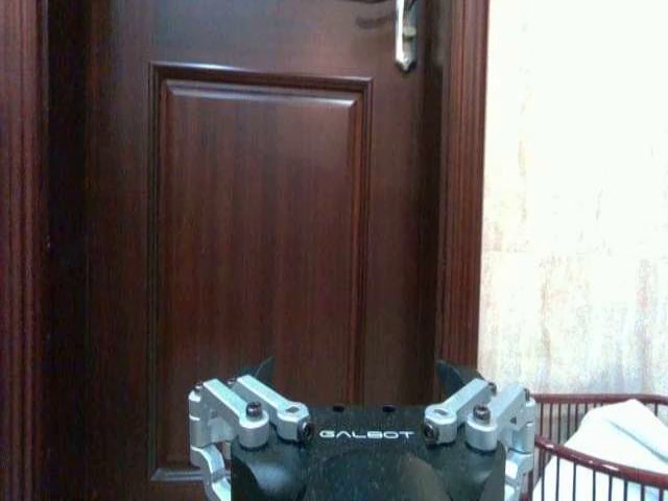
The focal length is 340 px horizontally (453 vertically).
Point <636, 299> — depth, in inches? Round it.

26 in

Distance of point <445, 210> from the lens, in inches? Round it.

25 in

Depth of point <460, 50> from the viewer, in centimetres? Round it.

61 cm

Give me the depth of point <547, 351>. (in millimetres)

647 mm

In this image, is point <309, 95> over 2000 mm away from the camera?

No

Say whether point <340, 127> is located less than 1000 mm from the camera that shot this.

Yes

